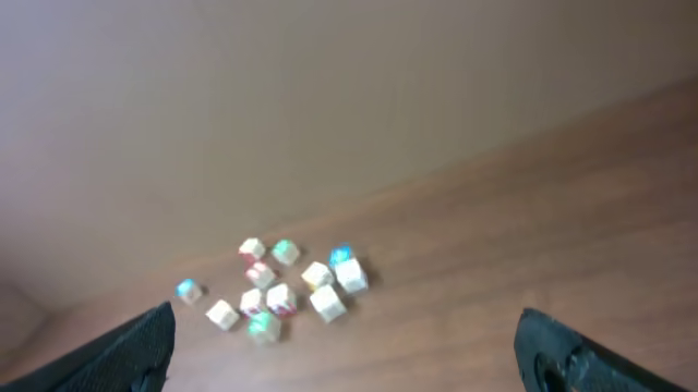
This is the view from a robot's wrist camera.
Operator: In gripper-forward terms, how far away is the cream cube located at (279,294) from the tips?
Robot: Around 32.9 cm to go.
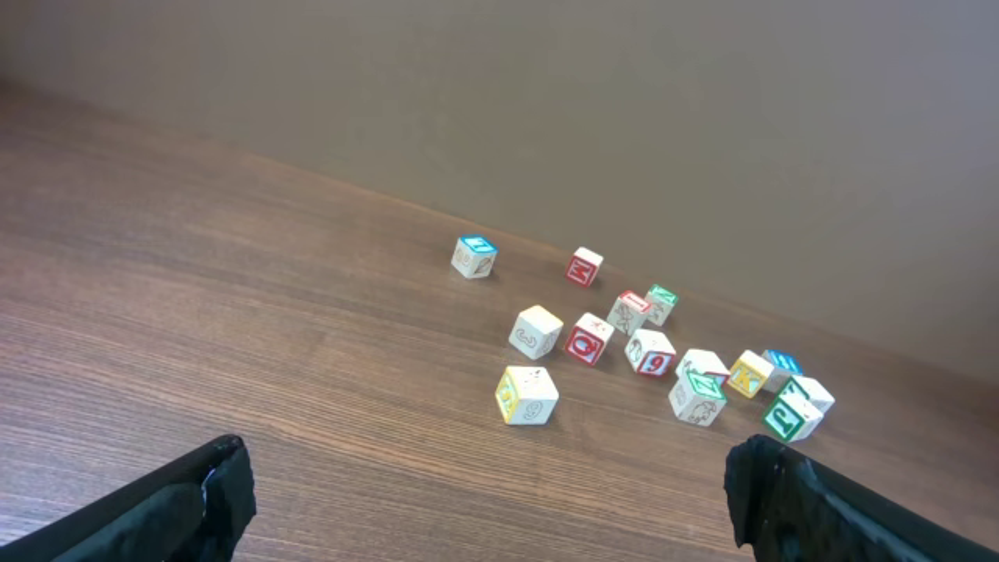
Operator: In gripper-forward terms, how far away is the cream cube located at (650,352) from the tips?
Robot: Around 30.2 cm to go.
